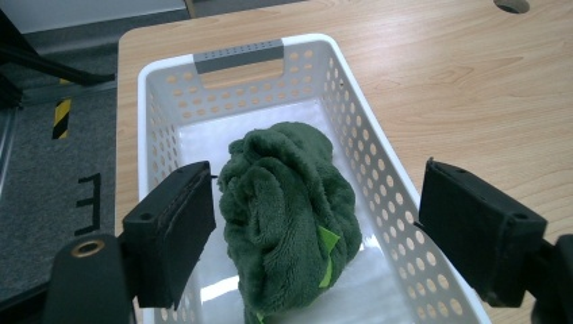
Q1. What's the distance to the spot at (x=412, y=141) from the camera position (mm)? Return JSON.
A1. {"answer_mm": 299}

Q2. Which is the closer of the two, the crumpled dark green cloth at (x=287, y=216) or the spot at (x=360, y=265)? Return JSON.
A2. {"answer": "crumpled dark green cloth at (x=287, y=216)"}

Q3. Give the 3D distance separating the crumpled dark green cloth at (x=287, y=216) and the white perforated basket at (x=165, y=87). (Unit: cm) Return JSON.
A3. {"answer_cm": 17.5}

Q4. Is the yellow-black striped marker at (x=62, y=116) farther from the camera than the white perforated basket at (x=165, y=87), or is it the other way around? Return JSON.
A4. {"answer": "yellow-black striped marker"}

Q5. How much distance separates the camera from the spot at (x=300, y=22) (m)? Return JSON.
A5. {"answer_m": 0.397}

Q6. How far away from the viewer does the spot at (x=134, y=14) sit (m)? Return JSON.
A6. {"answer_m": 1.260}

